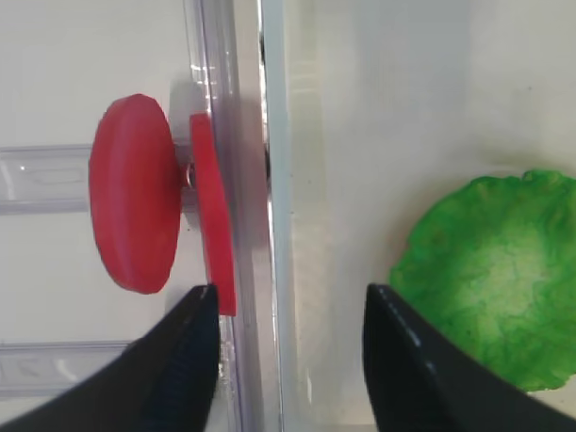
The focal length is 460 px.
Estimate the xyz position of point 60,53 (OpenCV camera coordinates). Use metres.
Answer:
(-0.108, -0.077, 0.218)

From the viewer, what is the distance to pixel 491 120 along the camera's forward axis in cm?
22.1

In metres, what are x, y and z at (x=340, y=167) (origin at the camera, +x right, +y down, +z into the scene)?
(0.027, -0.025, 0.232)

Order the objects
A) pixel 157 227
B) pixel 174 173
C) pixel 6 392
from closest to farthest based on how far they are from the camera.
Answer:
pixel 157 227 → pixel 174 173 → pixel 6 392

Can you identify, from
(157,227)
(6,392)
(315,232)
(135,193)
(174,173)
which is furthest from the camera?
(6,392)

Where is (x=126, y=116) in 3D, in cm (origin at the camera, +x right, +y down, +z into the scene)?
(-5.8, -3.6, 16.6)

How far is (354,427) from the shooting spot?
28.8 cm

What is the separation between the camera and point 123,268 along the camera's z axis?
16.2cm

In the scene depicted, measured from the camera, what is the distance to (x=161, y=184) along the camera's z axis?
7.76 inches

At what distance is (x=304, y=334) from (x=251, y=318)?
3.1 centimetres

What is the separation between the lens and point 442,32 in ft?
0.685

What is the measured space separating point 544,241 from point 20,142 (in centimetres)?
25.9

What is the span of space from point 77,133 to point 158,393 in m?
0.192

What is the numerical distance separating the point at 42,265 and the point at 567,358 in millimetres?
278

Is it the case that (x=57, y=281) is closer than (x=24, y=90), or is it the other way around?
(x=24, y=90)

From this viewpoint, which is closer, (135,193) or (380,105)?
(135,193)

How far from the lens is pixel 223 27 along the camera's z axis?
0.691 ft

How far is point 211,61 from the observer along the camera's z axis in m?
0.216

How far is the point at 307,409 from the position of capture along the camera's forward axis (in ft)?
0.929

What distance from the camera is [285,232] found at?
9.58 inches

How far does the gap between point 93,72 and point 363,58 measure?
0.129m

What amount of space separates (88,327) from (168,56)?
15.9 centimetres
